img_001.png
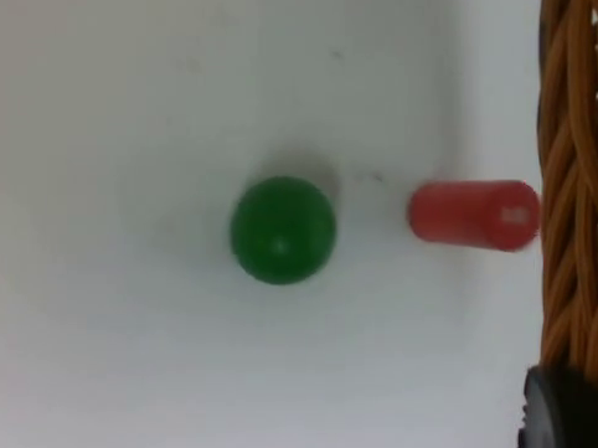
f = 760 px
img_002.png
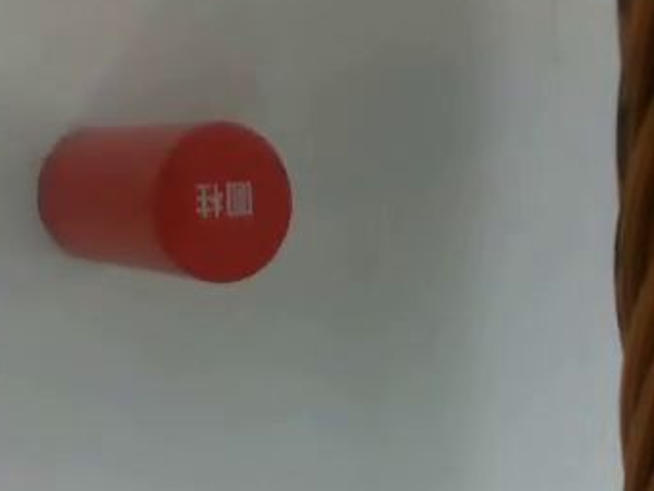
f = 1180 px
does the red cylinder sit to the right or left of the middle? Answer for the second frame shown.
left
